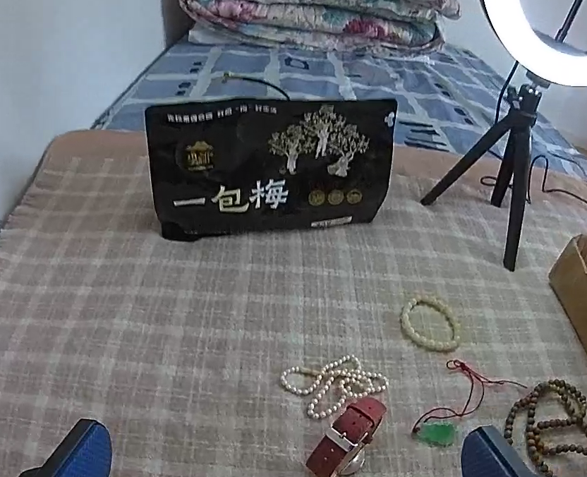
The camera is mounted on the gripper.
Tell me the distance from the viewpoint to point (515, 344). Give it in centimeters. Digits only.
36.1
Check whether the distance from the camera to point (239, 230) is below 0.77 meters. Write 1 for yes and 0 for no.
1
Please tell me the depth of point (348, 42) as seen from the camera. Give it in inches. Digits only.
43.9
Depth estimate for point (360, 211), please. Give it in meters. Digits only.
0.463
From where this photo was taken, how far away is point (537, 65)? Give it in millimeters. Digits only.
354
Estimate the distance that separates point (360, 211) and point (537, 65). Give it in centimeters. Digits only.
24.7
